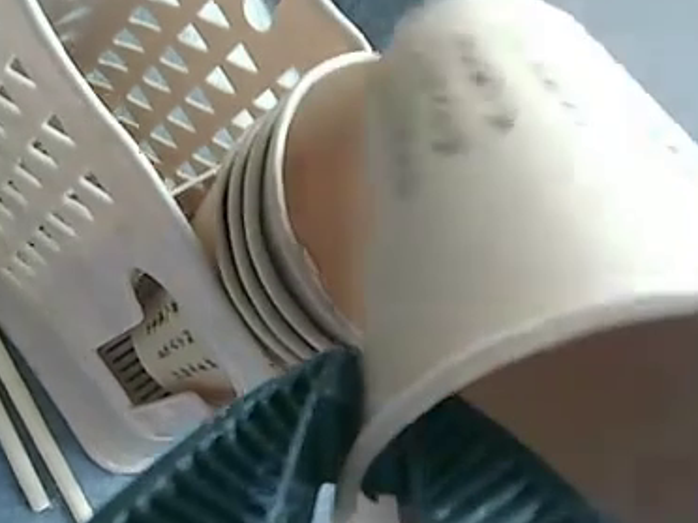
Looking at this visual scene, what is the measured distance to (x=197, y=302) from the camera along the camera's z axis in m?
0.202

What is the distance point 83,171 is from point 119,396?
0.096 metres

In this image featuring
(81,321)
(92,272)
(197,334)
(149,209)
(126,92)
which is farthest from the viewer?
(126,92)

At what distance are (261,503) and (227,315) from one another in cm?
10.1

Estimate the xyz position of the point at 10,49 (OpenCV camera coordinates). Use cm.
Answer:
(-7.9, -5.0, 20.3)

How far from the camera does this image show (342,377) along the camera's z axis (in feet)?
0.394

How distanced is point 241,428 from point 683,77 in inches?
14.26

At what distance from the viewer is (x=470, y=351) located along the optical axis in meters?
0.097

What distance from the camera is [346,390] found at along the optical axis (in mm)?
119

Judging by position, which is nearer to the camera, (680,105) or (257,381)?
(257,381)

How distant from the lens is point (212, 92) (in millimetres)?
276

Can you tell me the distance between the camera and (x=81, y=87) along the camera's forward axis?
0.616 feet

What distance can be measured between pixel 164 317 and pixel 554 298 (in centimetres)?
15.7

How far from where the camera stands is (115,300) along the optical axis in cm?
23.9

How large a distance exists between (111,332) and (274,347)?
0.081 metres

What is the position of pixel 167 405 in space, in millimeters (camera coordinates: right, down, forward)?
(-52, 42, 253)

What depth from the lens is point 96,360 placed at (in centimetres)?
27.4

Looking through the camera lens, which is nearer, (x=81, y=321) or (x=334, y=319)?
(x=334, y=319)

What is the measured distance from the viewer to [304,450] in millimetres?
107

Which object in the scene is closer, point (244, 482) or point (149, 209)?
point (244, 482)

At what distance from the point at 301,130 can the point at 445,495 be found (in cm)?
11.6

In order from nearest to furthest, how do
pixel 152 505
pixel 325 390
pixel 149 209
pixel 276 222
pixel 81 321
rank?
pixel 152 505
pixel 325 390
pixel 276 222
pixel 149 209
pixel 81 321

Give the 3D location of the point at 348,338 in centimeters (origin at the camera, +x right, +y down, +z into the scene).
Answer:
(0.0, 1.6, 17.6)
